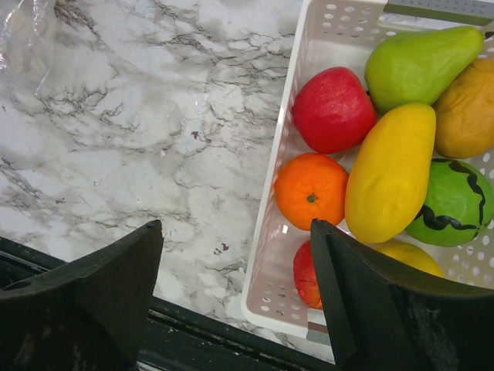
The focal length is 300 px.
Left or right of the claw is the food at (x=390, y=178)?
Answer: right
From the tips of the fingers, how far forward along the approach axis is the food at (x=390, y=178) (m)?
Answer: 0.071
